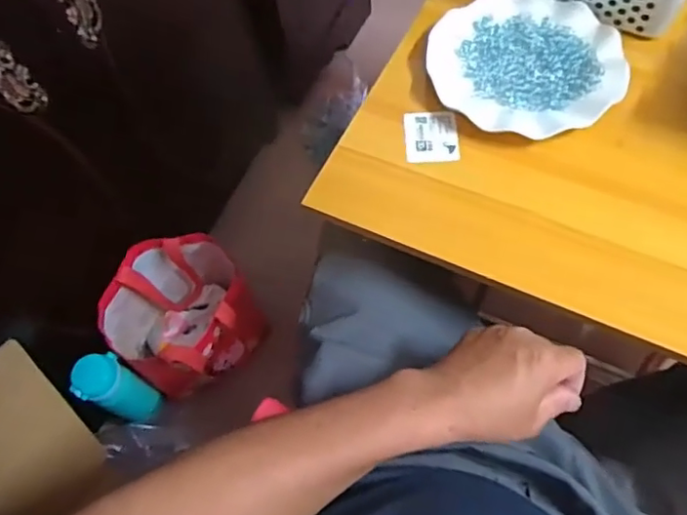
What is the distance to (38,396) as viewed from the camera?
65.0cm

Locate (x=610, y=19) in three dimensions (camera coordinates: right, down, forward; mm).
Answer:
(269, -240, 590)

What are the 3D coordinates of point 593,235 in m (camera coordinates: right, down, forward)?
(0.233, -0.020, 0.544)

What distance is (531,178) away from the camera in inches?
21.82

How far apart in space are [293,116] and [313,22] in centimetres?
17.6

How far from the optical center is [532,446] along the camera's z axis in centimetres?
49.0

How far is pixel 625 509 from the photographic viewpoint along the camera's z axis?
46.4 centimetres

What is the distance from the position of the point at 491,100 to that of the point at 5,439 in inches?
24.06

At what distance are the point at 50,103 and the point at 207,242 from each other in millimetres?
297

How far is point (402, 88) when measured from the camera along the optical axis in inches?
23.48

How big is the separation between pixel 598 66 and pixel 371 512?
45.2cm

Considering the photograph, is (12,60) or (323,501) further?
(12,60)

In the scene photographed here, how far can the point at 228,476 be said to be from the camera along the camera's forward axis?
0.376m

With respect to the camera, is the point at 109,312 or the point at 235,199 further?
the point at 235,199

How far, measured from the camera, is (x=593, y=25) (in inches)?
22.94

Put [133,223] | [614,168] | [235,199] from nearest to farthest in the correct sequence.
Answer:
1. [614,168]
2. [133,223]
3. [235,199]

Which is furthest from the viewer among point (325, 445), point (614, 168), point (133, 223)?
point (133, 223)

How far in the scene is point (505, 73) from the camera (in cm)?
57.8

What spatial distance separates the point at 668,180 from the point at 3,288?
0.715m

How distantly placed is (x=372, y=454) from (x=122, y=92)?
0.606 meters

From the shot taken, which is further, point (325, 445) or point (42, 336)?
point (42, 336)

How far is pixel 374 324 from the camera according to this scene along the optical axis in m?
0.551

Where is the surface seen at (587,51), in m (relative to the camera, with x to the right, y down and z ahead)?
(0.239, -0.202, 0.571)
